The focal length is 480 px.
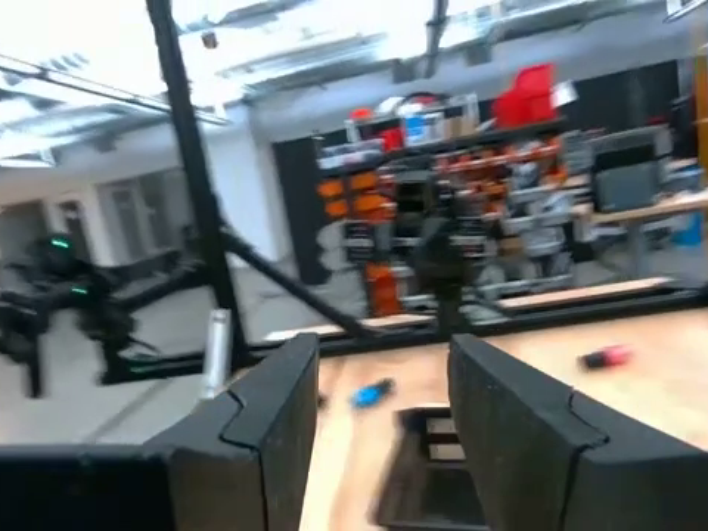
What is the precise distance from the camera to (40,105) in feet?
14.637

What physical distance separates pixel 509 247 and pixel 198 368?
1937mm

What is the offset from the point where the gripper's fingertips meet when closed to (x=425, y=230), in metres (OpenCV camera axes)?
(0.080, -0.061, 0.472)

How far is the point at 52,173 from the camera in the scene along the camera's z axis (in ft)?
15.145

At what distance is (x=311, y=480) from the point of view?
0.464 metres

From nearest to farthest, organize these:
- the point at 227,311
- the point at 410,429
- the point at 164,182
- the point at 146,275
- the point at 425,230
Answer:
the point at 410,429, the point at 425,230, the point at 227,311, the point at 146,275, the point at 164,182

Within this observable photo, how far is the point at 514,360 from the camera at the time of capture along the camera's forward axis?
88 millimetres

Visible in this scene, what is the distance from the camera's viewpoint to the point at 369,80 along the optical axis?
15.107ft

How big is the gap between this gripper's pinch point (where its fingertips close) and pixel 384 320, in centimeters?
78.0

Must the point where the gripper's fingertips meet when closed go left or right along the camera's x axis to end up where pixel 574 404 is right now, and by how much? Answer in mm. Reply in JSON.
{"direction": "right", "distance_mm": 27}

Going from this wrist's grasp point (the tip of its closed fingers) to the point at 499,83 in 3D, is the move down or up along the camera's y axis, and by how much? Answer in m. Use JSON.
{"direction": "up", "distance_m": 1.668}

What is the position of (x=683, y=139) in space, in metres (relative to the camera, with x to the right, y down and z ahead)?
(2.594, -0.994, 3.862)

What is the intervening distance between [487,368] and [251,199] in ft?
16.209

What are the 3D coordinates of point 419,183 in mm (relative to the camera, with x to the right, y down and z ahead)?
(82, -104, 610)

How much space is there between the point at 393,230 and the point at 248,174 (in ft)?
14.638

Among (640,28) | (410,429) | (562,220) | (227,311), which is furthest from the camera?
(640,28)

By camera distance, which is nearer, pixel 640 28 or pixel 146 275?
pixel 146 275

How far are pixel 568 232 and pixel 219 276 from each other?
2.126 meters

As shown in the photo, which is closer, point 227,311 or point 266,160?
point 227,311

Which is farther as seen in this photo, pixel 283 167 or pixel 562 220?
pixel 283 167

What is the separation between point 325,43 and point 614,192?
3.163 meters

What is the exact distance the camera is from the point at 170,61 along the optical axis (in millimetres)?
735

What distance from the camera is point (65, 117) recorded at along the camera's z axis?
4558 millimetres

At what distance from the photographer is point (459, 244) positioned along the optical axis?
1.921 ft

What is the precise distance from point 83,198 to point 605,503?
5.467 metres

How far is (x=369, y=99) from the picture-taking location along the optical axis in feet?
15.181

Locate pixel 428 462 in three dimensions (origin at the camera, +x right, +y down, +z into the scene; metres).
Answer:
(0.068, 0.180, 0.437)
